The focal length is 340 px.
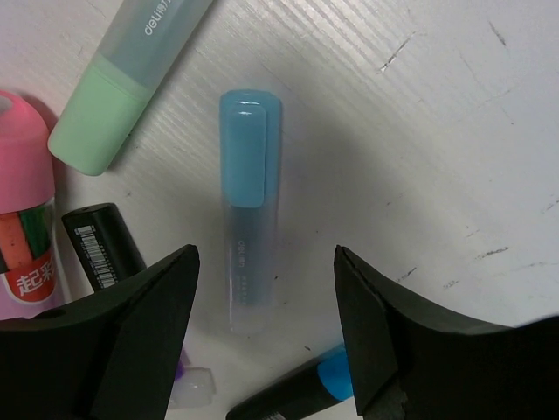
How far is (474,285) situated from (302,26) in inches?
5.93

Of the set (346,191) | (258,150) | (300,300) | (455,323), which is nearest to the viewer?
(455,323)

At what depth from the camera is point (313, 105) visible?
0.141 meters

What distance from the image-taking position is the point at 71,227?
0.507ft

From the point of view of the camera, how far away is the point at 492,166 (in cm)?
15.0

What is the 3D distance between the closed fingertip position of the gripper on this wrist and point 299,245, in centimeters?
2.5

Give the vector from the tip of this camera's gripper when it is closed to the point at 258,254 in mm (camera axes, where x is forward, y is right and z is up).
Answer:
(10, -4, -2)

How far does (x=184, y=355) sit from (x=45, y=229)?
105 mm

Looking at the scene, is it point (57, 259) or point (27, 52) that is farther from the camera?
point (57, 259)

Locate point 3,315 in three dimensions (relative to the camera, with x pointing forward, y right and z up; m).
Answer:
(0.139, -0.113, -0.041)

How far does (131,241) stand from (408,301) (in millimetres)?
132

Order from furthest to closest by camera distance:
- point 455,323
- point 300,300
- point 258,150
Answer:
point 300,300
point 258,150
point 455,323

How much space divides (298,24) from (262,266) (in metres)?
0.104

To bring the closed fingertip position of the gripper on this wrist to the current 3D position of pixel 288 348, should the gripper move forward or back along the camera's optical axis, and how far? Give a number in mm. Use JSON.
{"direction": "forward", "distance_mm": 48}

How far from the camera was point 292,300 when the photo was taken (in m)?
0.183

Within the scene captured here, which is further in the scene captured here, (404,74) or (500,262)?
(500,262)

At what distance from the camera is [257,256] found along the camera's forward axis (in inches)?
6.32

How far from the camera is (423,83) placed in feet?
0.446

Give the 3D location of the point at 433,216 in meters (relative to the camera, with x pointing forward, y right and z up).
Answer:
(0.161, 0.073, -0.001)

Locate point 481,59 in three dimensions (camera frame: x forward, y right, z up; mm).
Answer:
(132, 79, 61)

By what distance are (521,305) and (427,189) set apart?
9.1cm

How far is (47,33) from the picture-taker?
0.131 m

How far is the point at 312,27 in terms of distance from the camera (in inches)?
5.06

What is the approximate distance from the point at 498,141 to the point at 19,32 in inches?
7.84

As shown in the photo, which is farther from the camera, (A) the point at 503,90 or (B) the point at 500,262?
(B) the point at 500,262

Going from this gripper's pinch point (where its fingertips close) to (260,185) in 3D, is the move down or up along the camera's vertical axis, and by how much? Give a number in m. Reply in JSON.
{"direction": "up", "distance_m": 0.028}

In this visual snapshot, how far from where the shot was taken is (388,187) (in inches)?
6.10
